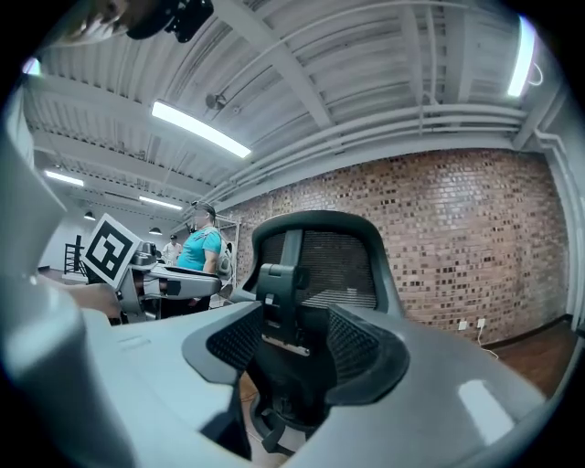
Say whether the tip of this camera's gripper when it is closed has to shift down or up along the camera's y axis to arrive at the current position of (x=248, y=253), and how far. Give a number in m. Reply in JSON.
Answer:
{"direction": "down", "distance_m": 0.336}

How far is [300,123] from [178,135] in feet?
6.48

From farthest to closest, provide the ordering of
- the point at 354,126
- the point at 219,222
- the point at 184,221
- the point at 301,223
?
the point at 184,221, the point at 219,222, the point at 354,126, the point at 301,223

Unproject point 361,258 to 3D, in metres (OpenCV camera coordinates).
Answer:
(0.113, 0.041, 0.212)

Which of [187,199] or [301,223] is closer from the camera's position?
[301,223]

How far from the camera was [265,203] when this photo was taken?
248.9 centimetres

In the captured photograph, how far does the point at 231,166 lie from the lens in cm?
238.3

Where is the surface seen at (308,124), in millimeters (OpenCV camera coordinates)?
(220, -1549, 1672)

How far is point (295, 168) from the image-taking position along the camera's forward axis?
2216 millimetres

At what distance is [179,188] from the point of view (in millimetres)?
2620

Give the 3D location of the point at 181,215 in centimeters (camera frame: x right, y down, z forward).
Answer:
(-406.1, -65.0, 420.8)

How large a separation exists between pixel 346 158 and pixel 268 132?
1236mm

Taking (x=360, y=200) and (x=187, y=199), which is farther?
(x=187, y=199)

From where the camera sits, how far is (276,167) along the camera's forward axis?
209.6 cm

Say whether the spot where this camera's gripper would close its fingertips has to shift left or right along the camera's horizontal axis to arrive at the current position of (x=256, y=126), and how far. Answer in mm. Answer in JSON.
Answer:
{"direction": "left", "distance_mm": 530}

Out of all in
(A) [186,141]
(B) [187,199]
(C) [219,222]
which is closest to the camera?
(A) [186,141]

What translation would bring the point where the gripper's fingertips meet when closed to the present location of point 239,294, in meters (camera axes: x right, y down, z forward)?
(-0.108, 0.078, 0.162)

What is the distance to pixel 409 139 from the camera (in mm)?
1255

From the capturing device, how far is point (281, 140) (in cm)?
197.5

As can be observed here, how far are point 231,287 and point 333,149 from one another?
300.9 centimetres

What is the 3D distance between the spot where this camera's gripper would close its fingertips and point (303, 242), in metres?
0.13

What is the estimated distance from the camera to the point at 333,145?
1596 mm

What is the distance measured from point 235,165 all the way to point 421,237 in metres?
3.04

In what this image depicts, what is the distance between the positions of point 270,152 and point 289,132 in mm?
557

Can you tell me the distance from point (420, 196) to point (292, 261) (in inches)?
69.10

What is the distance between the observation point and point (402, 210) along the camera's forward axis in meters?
1.28

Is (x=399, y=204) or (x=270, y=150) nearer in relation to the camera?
(x=399, y=204)
